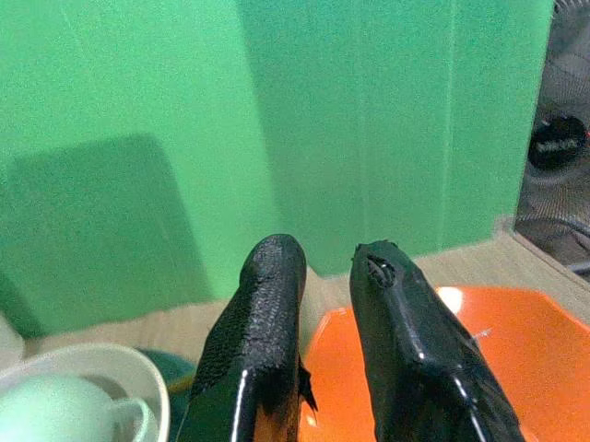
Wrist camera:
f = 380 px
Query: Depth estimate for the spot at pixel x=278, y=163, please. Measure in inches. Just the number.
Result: 13.2
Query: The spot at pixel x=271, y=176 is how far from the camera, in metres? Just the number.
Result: 0.338
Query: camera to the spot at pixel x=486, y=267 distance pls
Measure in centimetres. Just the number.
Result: 38.5
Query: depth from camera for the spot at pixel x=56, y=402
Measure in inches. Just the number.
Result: 8.5
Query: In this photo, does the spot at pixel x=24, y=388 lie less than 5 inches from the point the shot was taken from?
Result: no
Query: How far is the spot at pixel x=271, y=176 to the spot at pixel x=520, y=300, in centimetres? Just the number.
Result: 21.6
